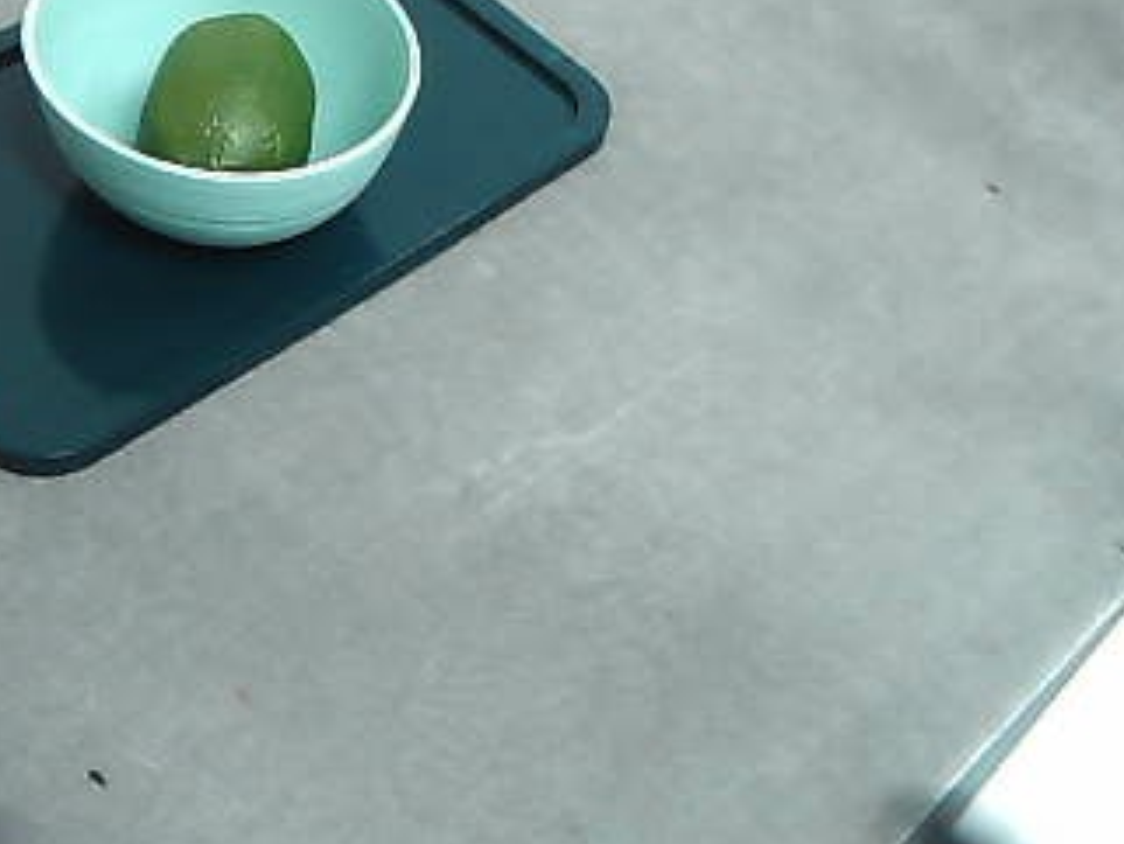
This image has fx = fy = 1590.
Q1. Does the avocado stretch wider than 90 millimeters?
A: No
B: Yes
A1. A

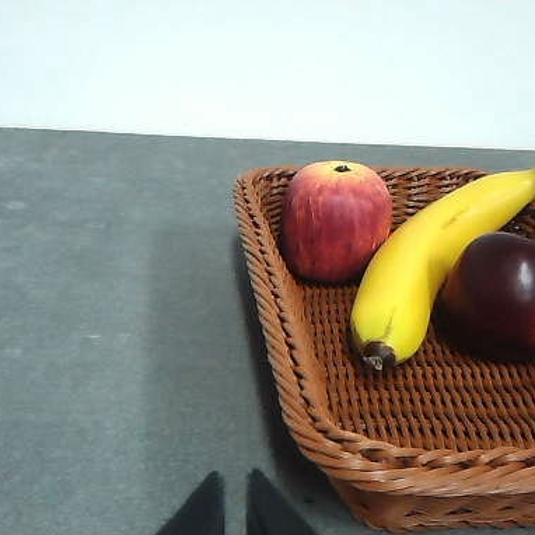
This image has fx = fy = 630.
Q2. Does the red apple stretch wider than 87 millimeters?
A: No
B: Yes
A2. A

